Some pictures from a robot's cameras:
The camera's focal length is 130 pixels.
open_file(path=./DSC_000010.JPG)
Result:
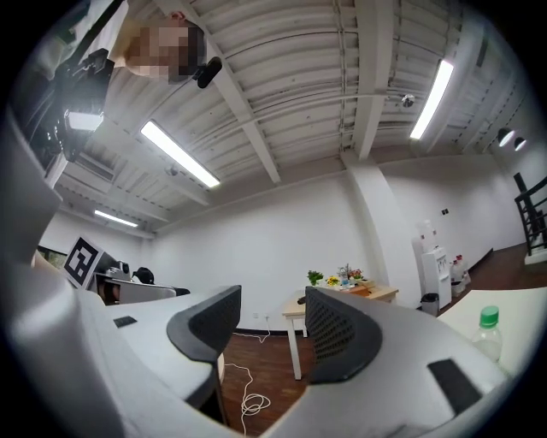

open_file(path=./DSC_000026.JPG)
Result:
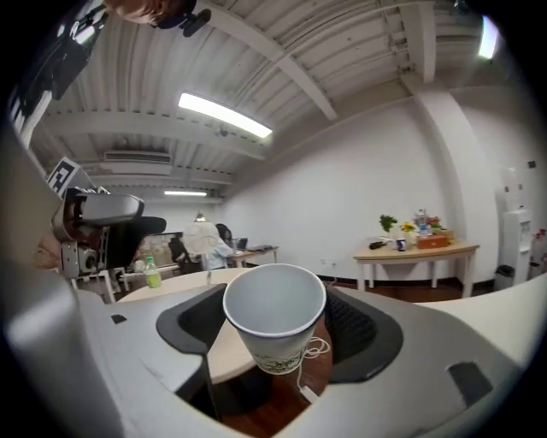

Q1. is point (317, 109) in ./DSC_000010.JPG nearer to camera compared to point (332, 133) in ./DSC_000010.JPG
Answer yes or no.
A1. yes

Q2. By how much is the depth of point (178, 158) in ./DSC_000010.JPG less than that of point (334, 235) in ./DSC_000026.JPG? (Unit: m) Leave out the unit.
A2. 0.83

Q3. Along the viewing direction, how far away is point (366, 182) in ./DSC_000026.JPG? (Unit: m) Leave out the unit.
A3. 1.64

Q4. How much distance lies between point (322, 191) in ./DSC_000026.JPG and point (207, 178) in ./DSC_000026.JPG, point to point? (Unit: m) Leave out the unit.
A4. 3.20

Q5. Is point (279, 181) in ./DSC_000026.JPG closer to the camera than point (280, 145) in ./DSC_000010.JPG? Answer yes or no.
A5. no

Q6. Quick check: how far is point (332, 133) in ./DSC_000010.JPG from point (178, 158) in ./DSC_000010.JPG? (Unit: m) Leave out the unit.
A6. 2.35

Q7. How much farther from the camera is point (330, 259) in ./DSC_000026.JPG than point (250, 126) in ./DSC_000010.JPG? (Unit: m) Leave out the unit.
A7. 0.78

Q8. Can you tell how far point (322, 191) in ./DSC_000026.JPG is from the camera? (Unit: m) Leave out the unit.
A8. 2.13

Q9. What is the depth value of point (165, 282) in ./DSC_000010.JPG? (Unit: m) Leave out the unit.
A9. 2.74

